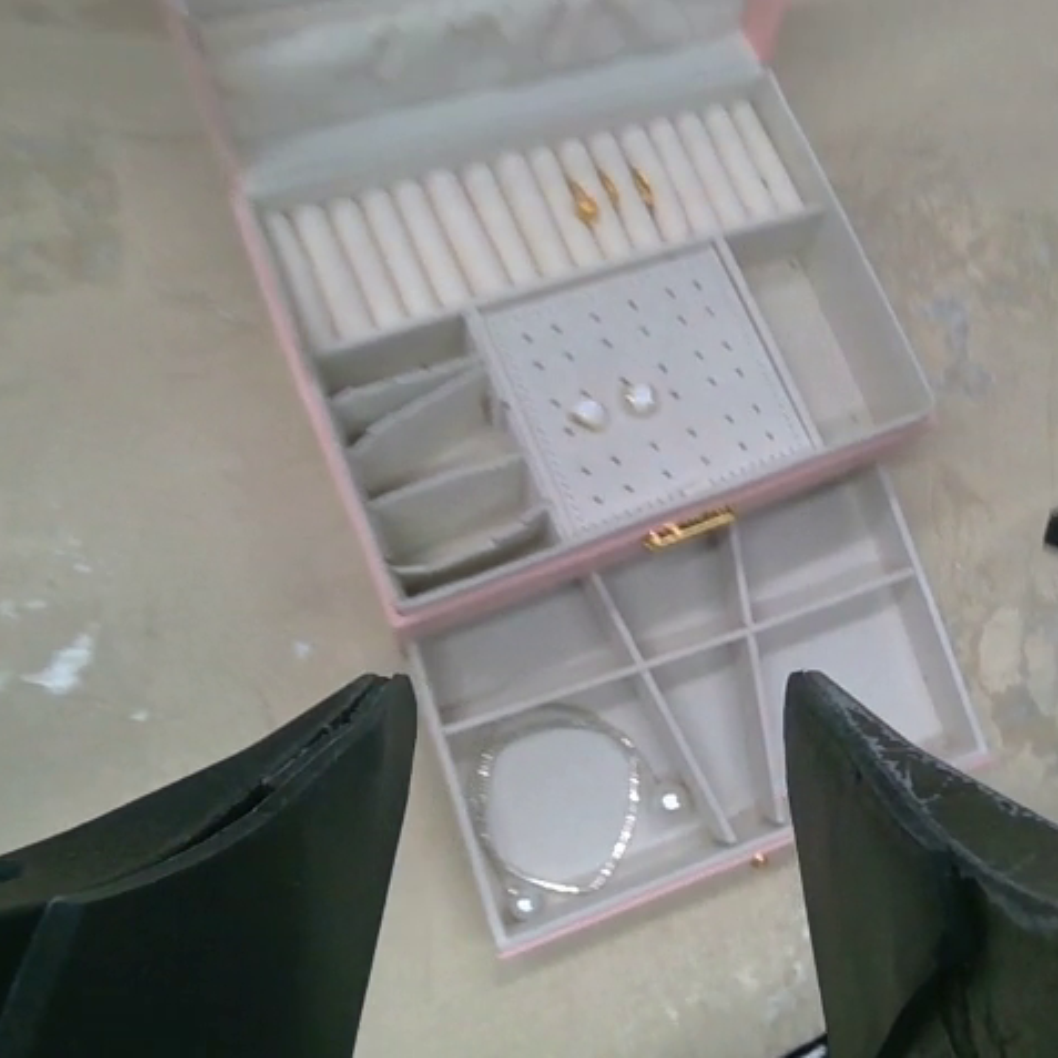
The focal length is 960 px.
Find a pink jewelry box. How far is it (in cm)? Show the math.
Pixel: (608, 424)
Edge pixels: (332, 476), (877, 279)
Size in the image = sqrt((877 - 332)^2 + (476 - 279)^2) = 580 px
Actual size ≈ 22.8 cm
Depth = focal length * actual size / size in the image = 960 * 22.8 / 580 = 37.7 cm
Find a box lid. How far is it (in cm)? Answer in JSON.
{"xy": [322, 60], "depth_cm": 32.9}
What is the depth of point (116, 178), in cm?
41.6
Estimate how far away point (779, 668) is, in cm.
41.9
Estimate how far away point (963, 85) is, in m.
0.54
